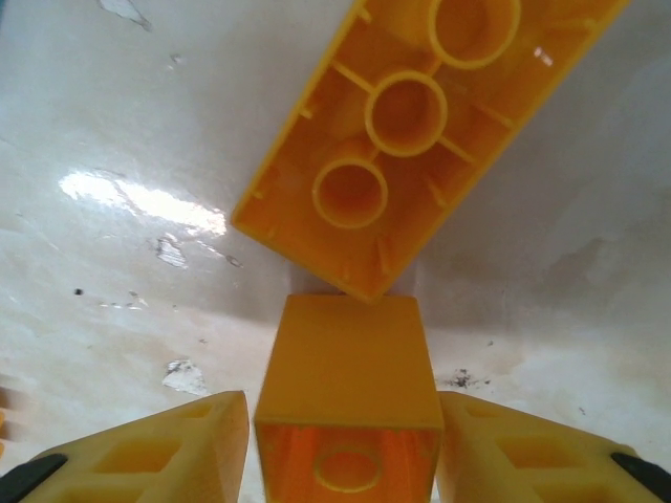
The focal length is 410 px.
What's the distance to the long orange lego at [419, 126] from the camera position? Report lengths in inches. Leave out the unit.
2.8
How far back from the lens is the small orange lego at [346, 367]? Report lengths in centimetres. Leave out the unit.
7.8
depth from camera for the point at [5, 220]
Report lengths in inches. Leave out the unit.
4.0
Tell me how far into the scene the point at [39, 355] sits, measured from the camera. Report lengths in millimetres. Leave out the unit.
121
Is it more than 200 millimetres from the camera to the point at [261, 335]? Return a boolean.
false
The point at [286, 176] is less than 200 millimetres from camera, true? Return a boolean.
true
